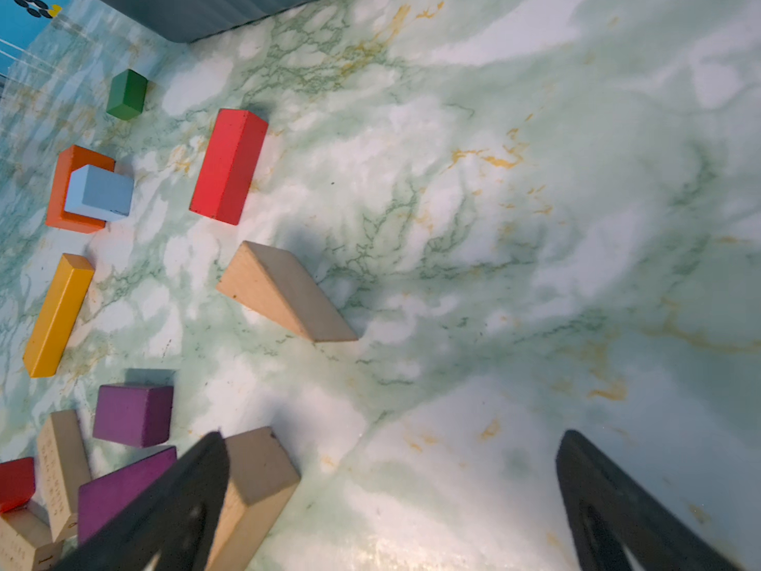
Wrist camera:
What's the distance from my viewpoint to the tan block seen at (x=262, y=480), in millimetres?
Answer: About 137 millimetres from the camera.
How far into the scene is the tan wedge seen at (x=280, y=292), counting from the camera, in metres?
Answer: It's about 0.135 metres away.
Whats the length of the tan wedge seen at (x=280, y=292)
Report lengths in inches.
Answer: My estimate is 2.2 inches.
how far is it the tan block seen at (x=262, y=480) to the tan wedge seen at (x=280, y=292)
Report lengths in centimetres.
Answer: About 7.0 centimetres.
